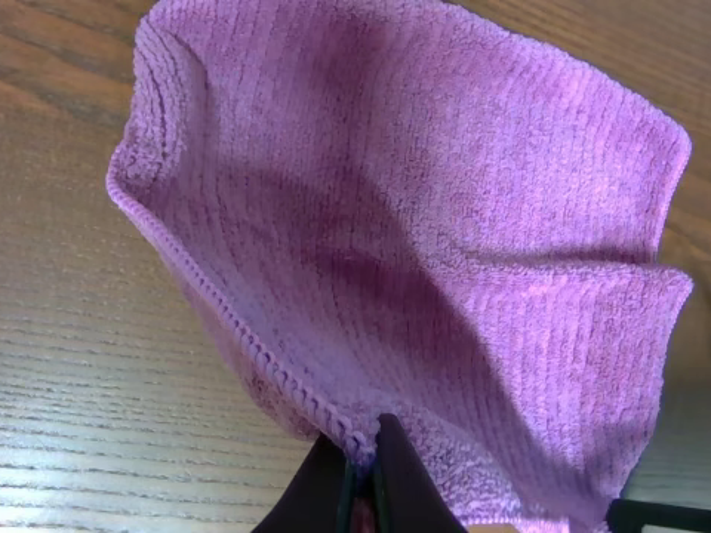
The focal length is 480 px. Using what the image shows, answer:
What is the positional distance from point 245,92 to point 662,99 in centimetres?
25.2

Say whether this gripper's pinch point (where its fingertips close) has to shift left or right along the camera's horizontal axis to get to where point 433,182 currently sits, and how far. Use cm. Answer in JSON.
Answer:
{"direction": "right", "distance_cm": 3.8}

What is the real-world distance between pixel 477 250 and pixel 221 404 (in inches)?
5.52

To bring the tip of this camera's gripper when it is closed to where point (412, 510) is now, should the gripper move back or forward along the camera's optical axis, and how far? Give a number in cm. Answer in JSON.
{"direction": "back", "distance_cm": 3.6}

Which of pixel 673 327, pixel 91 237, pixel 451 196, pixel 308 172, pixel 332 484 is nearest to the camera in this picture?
pixel 332 484

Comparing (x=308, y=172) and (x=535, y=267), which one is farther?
(x=535, y=267)

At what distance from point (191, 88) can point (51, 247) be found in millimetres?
84

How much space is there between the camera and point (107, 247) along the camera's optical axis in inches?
7.65

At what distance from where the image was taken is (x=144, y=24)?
0.623ft

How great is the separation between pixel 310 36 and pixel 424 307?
0.440 ft

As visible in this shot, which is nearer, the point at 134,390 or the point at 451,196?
the point at 134,390

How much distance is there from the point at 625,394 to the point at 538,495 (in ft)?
0.25

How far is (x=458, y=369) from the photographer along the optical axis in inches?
9.25

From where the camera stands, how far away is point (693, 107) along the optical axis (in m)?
0.30

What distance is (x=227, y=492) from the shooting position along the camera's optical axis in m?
0.21

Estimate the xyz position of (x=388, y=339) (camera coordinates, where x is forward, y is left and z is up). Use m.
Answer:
(0.226, -0.016, -0.034)

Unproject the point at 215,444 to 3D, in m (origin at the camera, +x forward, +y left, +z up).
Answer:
(0.205, 0.060, -0.076)

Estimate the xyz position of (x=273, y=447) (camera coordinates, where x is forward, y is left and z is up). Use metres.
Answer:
(0.212, 0.036, -0.080)

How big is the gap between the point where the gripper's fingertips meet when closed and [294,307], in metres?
0.12

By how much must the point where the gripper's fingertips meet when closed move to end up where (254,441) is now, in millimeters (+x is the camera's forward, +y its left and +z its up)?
(115, 45, -43)

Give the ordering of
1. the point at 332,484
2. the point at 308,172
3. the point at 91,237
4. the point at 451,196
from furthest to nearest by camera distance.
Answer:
the point at 451,196 → the point at 308,172 → the point at 91,237 → the point at 332,484

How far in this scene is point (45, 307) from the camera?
0.613 feet

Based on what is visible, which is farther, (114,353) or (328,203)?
(328,203)

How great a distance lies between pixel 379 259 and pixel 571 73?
0.15 m

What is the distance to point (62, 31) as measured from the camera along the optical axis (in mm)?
191

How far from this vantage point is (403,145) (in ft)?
0.76

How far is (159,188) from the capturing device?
184 mm
